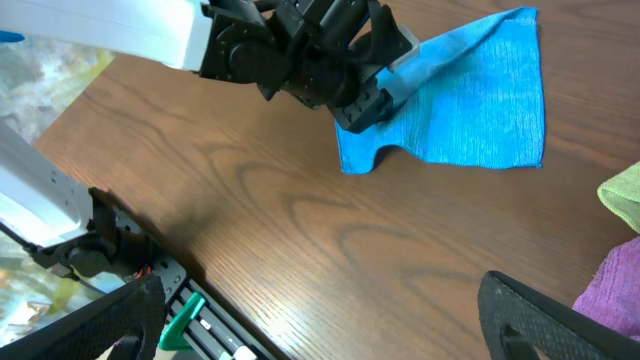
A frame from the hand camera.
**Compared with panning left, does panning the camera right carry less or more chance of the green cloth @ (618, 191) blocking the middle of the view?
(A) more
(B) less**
A

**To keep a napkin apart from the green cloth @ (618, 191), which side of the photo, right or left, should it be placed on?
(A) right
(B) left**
B

